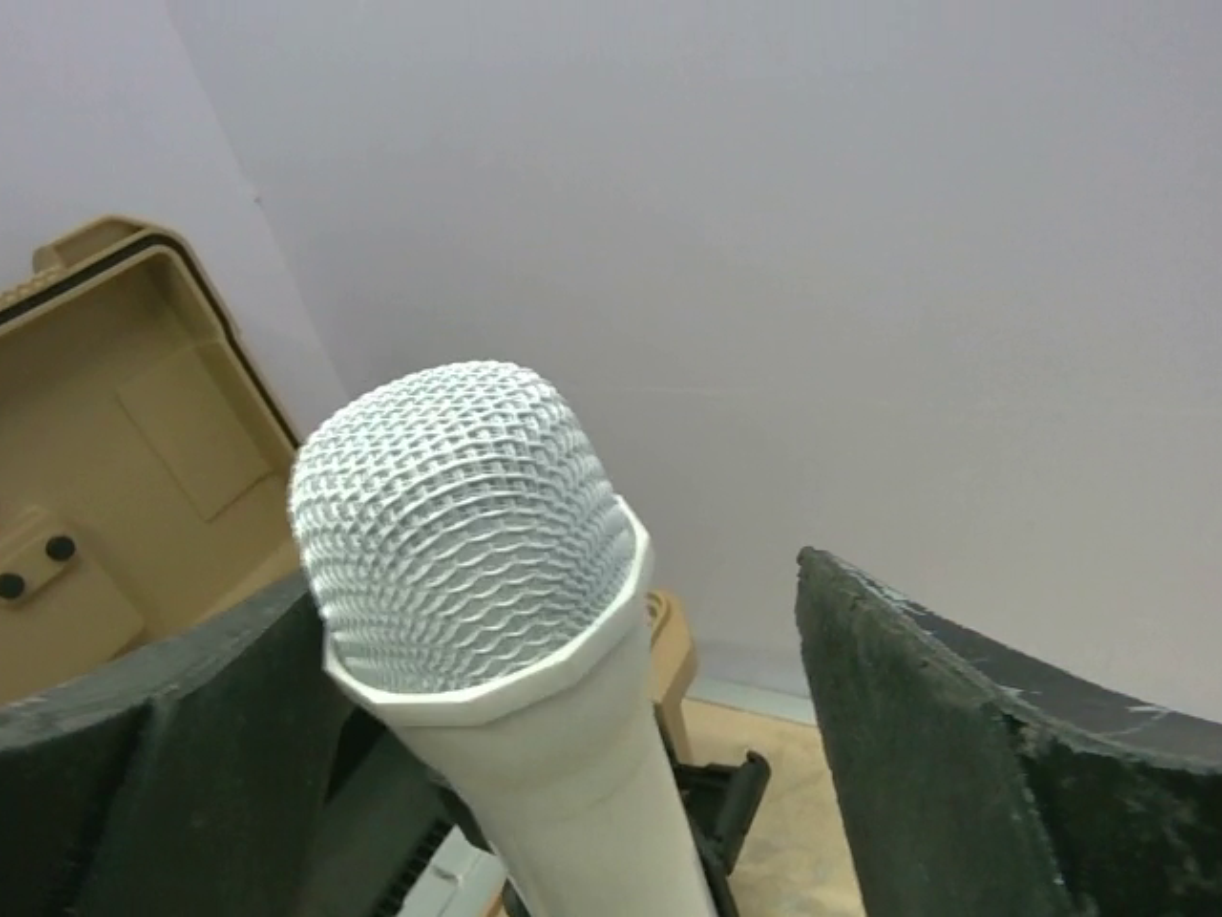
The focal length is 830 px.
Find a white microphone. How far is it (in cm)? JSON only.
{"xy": [474, 543], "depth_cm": 10.1}
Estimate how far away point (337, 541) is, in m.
0.103
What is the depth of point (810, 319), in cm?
42.3
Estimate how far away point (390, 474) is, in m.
0.101
